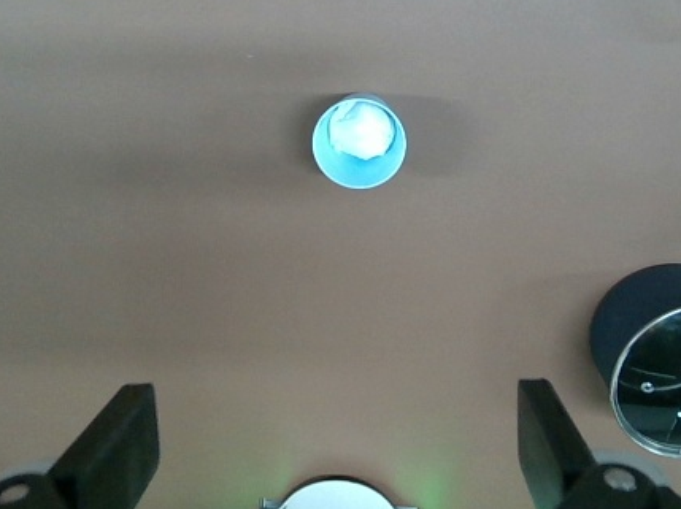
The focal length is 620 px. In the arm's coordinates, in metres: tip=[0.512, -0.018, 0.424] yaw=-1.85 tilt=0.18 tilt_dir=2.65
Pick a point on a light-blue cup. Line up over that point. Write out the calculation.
Light-blue cup: pixel (353, 172)
Spot straight below the gripper: (380, 97)
Error right in the image ≈ -0.025 m
Error up in the image ≈ -0.062 m
Image right, in the arm's axes = (cos(yaw), sin(yaw)) = (cos(-1.85), sin(-1.85)) = (-0.276, -0.961)
Image up, in the arm's axes = (-sin(yaw), cos(yaw)) = (0.961, -0.276)
Move = error right * image right + error up * image up = -0.025 * (-0.276, -0.961) + (-0.062) * (0.961, -0.276) = (-0.053, 0.041) m
New position = tip + move = (0.512, -0.018) + (-0.053, 0.041) = (0.459, 0.023) m
Length of the move = sqrt((-0.053)^2 + 0.041^2) = 0.067 m
Lined up before moving (within 0.02 m)? 0.067 >= 0.02, so no
